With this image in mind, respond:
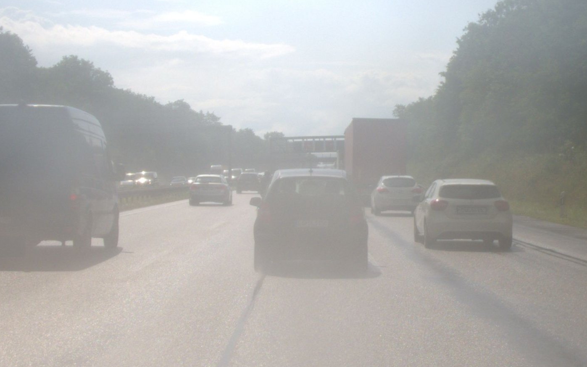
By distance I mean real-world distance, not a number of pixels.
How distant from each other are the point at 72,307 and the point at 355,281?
5.23 meters

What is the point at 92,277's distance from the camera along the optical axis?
794 inches

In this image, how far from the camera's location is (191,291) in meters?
17.9

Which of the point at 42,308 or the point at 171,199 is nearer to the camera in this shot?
the point at 42,308

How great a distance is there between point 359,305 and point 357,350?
3.92 m

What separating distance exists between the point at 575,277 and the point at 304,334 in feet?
26.7

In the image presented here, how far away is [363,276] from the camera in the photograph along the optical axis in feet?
67.6

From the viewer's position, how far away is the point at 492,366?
37.5 feet

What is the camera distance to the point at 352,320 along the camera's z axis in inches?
575

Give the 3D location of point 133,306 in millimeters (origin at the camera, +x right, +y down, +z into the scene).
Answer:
(-1761, 1347, 15865)

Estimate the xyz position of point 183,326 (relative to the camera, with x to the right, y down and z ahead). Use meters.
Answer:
(-1.07, 1.38, 14.02)

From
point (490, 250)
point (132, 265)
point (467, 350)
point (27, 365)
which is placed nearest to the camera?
point (27, 365)

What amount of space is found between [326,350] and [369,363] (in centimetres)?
102

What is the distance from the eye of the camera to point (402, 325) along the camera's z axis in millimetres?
14240

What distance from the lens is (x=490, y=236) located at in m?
28.5

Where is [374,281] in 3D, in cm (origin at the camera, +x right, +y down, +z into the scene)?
(111, 133, 1967)

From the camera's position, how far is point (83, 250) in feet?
79.9

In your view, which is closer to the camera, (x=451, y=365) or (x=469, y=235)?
(x=451, y=365)

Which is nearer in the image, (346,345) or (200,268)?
(346,345)

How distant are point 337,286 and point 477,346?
6.45 m

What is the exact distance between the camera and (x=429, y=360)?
456 inches

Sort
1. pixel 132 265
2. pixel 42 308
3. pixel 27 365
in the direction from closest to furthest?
pixel 27 365, pixel 42 308, pixel 132 265

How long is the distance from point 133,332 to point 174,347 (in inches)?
51.5
